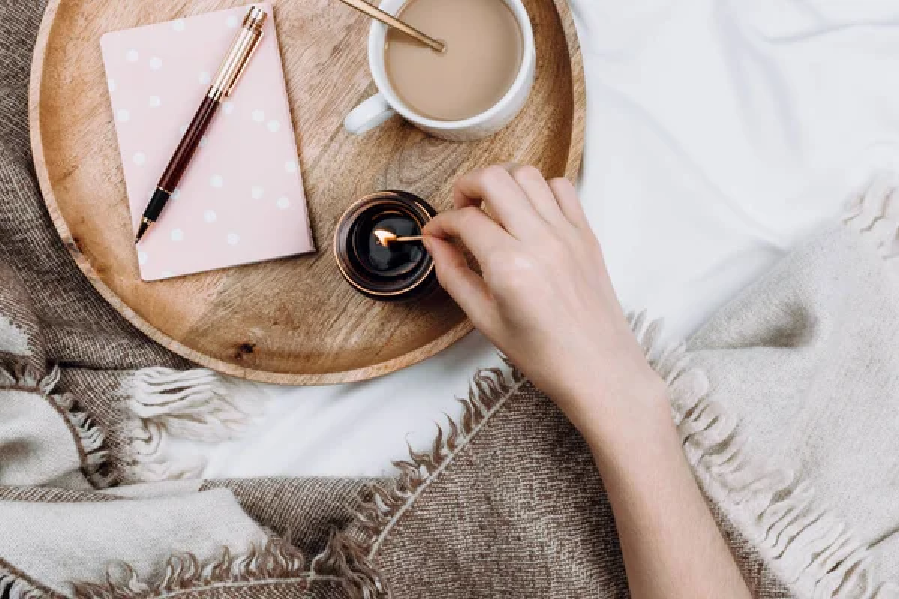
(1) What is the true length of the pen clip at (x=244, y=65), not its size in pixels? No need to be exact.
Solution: around 0.04 meters
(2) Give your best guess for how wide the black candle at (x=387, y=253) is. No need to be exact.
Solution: around 0.06 meters
